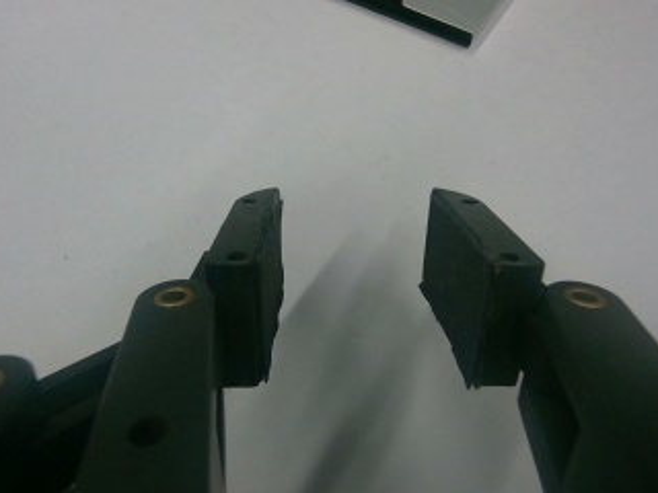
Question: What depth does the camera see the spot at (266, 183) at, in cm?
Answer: Roughly 13.6 centimetres

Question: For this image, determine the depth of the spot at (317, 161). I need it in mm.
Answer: Roughly 139 millimetres

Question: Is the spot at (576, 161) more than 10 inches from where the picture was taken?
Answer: No

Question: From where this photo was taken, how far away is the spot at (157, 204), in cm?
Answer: Roughly 13.4 centimetres

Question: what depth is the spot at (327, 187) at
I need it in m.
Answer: Roughly 0.135 metres

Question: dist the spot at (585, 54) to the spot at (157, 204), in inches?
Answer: Roughly 6.1 inches

